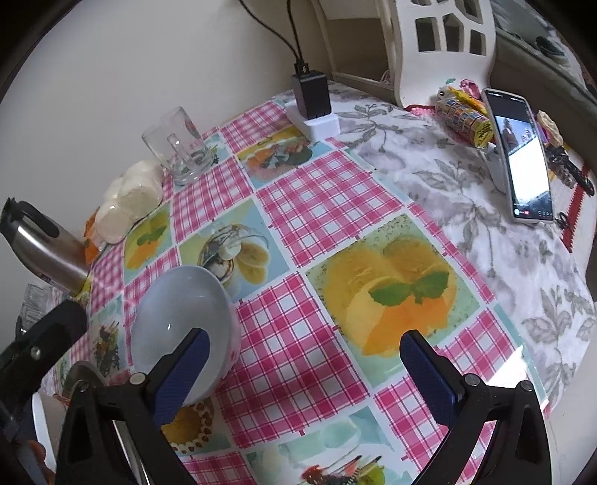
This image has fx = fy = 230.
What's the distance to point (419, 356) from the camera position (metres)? Depth: 0.084 metres.
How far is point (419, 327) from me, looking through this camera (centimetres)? That's 15.6 centimetres.
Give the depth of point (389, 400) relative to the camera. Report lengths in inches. Point (389, 400) sits about 5.4 inches away.
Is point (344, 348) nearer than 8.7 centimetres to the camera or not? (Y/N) N
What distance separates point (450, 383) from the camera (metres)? 0.061 metres from the camera.
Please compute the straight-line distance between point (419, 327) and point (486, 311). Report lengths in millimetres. It's about 65 millimetres.
